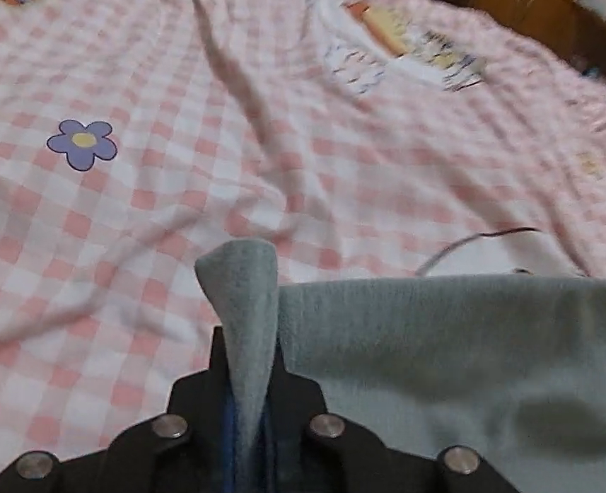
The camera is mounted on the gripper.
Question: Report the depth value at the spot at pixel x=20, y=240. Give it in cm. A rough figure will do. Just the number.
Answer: 22

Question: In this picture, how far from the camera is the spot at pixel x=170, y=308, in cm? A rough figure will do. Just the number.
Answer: 24

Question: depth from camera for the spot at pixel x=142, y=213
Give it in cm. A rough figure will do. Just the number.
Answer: 26

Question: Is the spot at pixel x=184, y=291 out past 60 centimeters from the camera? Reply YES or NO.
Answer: NO

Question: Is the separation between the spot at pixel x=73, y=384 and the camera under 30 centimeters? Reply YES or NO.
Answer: YES

